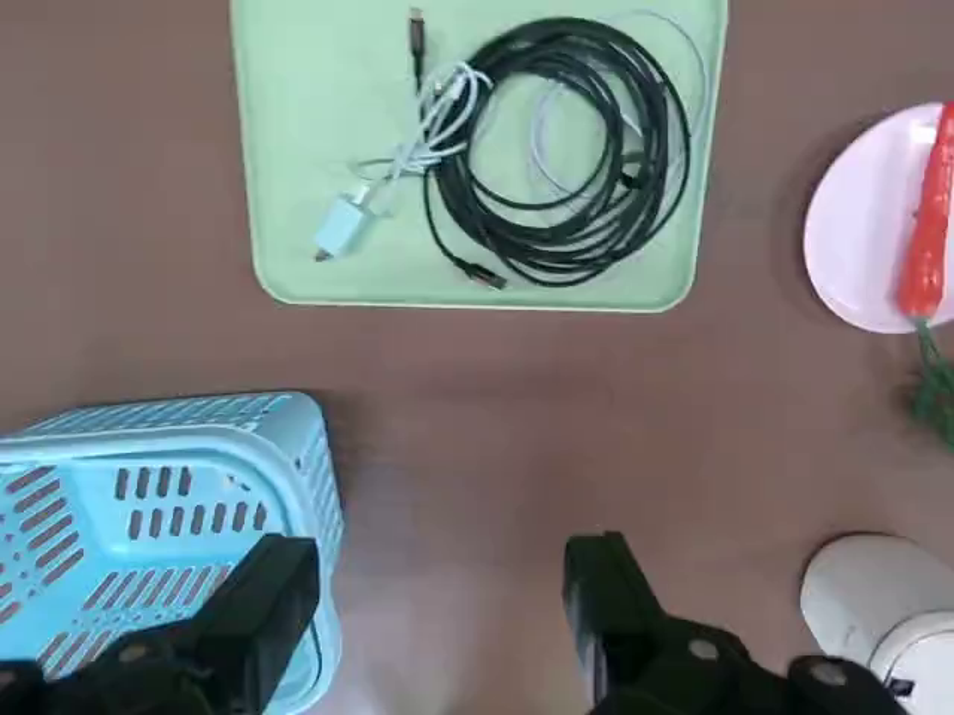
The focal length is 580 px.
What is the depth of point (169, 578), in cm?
56.3
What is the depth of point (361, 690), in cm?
64.9
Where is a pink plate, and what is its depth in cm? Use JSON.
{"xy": [859, 224], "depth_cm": 48.5}
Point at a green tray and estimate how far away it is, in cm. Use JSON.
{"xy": [322, 67], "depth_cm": 45.7}
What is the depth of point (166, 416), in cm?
47.6
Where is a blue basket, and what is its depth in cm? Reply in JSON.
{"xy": [134, 505], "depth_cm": 57.9}
